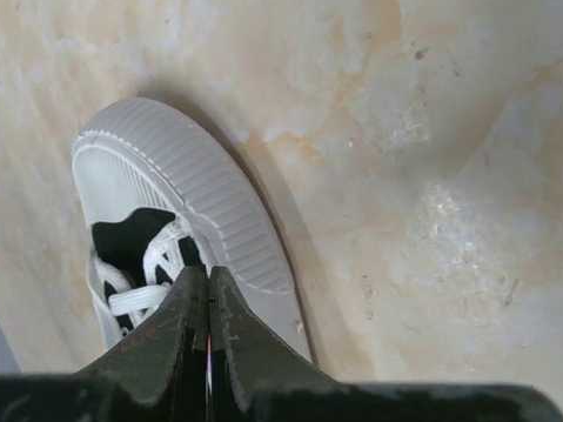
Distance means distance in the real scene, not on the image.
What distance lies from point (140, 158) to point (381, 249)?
0.097 m

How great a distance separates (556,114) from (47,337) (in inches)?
20.20

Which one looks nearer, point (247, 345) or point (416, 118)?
point (247, 345)

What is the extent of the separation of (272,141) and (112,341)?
0.419ft

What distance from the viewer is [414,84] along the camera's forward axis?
15.1 cm

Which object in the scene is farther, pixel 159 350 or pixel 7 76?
pixel 7 76

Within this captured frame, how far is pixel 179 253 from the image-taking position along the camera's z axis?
19.4cm

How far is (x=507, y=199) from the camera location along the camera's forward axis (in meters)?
0.146

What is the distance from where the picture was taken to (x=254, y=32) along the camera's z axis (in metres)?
0.182

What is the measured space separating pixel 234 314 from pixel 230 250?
93mm

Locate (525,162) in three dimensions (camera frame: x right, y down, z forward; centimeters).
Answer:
(6.3, -1.3, 14.0)

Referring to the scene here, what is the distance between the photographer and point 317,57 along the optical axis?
0.169 m

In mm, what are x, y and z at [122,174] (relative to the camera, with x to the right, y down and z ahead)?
(-65, -15, 202)

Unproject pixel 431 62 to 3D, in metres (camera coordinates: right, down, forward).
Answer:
(0.041, -0.041, 0.146)

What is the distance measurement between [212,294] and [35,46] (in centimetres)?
25.7

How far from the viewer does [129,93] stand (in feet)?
0.813

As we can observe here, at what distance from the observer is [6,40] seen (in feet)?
1.058

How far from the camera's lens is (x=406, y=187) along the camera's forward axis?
0.166 metres

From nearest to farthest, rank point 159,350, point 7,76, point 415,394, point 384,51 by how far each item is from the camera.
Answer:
point 415,394 < point 159,350 < point 384,51 < point 7,76

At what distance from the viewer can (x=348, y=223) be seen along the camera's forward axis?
0.611 ft

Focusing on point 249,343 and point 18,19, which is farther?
point 18,19

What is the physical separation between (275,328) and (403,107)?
3.91 inches

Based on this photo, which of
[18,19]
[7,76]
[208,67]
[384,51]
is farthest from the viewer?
[7,76]
